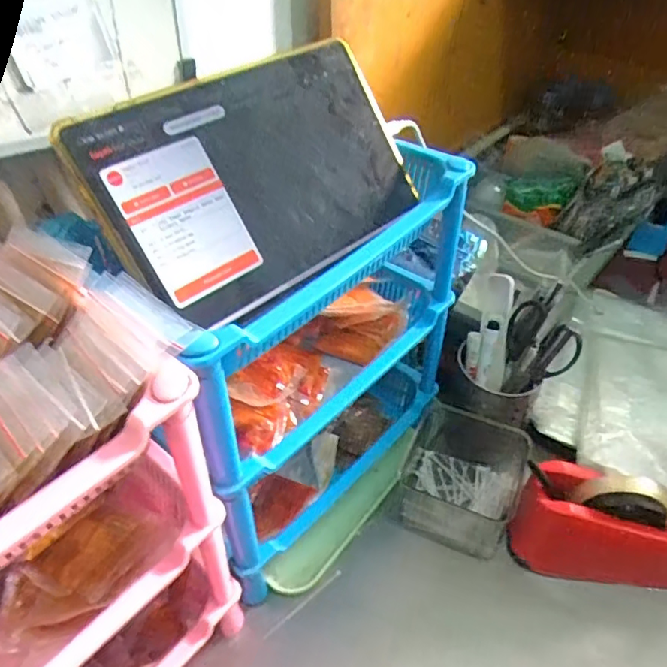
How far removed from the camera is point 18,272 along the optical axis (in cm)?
34.3

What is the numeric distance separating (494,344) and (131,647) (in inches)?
17.98

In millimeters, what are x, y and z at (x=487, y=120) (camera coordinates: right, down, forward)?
(318, -441, 1135)

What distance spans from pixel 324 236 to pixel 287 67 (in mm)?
132

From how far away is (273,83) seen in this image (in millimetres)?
418

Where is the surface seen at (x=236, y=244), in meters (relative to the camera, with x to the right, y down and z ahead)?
(-0.070, -0.064, 0.394)

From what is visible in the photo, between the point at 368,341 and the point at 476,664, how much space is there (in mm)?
313

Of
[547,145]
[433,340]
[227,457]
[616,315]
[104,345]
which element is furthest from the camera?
[547,145]

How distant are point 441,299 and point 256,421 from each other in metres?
0.220

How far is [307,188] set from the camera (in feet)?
1.415

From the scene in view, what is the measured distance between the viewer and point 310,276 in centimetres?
42.3

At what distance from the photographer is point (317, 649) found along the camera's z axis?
0.502 m

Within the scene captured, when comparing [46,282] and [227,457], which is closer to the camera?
[46,282]

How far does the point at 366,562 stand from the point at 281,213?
14.51 inches

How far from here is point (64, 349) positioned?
0.999ft

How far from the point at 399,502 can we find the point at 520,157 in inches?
26.65

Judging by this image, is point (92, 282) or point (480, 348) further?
point (480, 348)

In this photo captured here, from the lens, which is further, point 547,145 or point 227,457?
point 547,145

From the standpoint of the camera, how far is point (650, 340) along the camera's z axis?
0.729 meters

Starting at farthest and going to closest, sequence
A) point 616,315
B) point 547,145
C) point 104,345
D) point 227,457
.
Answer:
point 547,145
point 616,315
point 227,457
point 104,345

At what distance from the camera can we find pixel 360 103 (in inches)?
18.12

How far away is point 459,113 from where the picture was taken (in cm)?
107.8

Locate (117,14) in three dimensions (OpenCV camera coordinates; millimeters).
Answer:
(-151, -223, 383)
